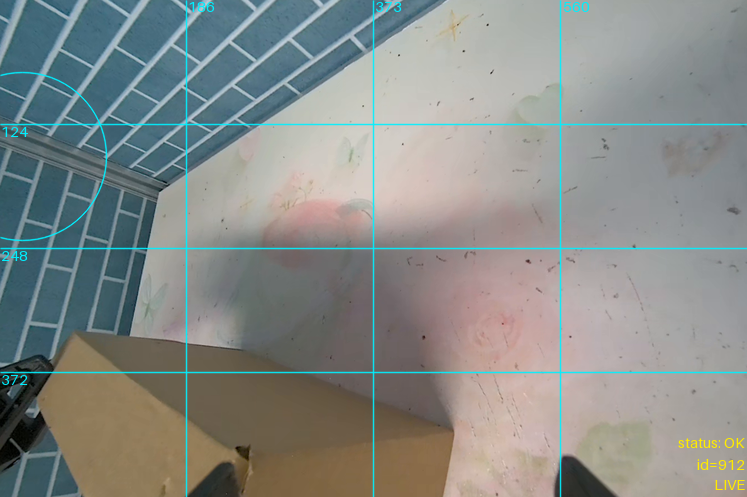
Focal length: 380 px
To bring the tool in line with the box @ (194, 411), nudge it left.
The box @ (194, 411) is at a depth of 7.1 inches.
